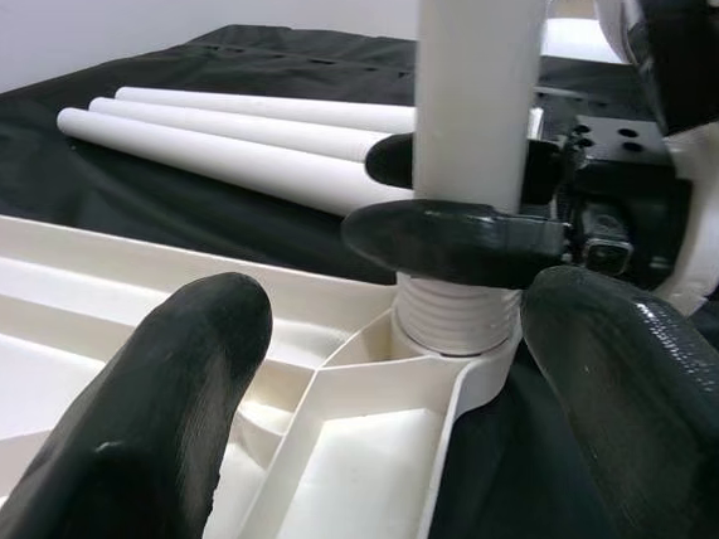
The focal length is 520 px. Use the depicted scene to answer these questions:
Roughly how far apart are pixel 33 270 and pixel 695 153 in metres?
0.321

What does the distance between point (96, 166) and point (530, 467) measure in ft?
1.259

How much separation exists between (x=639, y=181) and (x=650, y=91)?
29mm

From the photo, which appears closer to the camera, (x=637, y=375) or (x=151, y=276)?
(x=637, y=375)

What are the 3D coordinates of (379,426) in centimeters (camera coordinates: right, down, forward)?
(0.8, 5.9, 19.7)

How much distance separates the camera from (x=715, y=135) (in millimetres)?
129

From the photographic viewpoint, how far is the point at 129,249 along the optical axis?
275 mm

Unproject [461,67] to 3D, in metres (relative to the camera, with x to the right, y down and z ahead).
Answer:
(0.026, -0.051, 0.129)

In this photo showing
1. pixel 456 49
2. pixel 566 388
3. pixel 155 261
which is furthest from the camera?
pixel 155 261

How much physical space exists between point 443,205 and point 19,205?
34.6 cm

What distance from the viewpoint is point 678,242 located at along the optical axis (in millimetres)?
141

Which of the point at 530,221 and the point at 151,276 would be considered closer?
the point at 530,221

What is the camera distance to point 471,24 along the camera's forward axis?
0.125 m

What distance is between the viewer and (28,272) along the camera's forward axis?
0.959ft

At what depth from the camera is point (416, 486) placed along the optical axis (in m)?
0.173

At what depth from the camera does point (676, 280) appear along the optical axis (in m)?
0.142

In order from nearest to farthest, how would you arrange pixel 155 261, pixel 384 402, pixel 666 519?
pixel 666 519, pixel 384 402, pixel 155 261

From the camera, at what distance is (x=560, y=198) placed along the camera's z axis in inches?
6.54

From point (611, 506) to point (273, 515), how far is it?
0.394 feet

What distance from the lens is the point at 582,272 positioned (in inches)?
3.54

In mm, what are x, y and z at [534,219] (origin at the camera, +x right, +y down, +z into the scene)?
(47, -13, 137)

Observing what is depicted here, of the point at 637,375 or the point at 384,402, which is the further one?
the point at 384,402

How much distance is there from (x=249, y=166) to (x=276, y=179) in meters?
0.025
